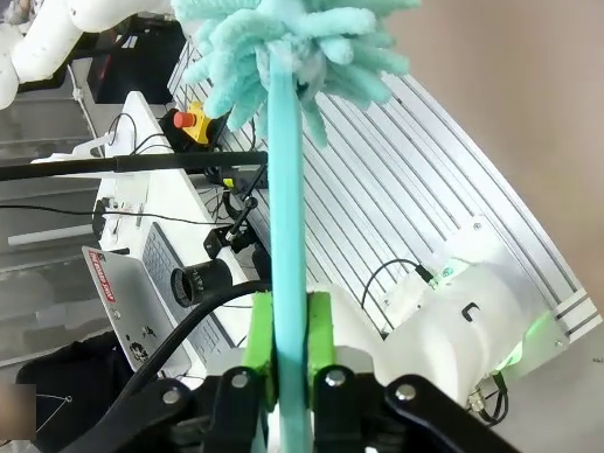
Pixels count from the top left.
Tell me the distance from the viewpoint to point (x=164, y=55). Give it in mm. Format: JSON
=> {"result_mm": 2099}
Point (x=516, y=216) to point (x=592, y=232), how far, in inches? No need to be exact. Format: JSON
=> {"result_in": 7}
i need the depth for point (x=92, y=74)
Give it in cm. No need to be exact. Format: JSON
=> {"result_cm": 210}
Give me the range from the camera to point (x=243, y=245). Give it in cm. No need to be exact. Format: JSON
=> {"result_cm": 90}
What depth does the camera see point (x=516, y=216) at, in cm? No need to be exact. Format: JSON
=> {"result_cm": 54}
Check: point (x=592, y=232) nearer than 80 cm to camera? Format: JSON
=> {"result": true}
